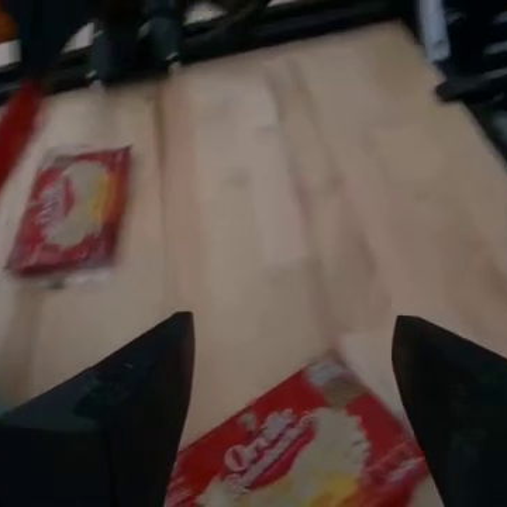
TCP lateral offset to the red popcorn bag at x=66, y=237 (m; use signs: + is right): -0.196
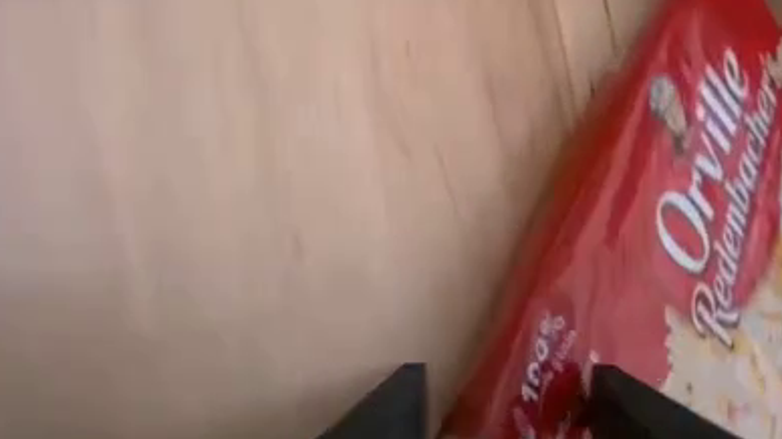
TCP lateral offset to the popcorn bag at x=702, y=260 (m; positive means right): +0.038
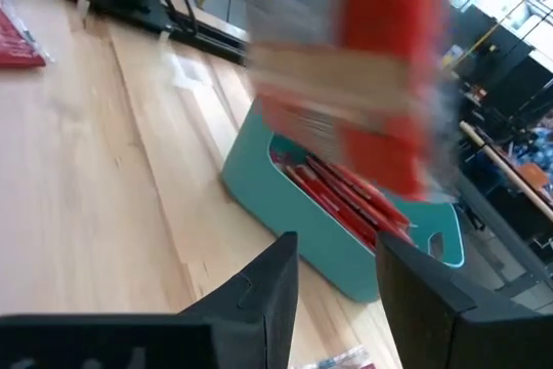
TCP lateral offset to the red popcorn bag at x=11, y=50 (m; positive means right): -0.283
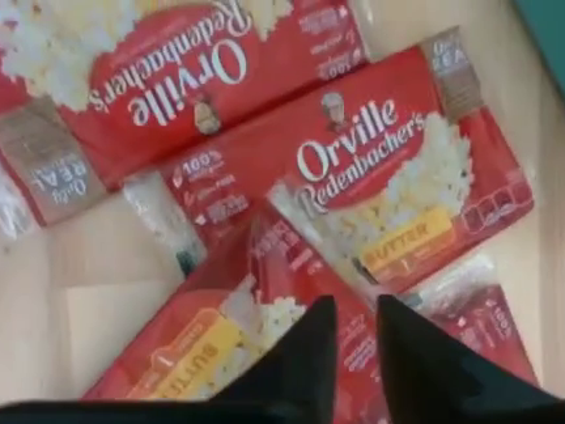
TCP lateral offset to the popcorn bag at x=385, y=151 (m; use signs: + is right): +0.019
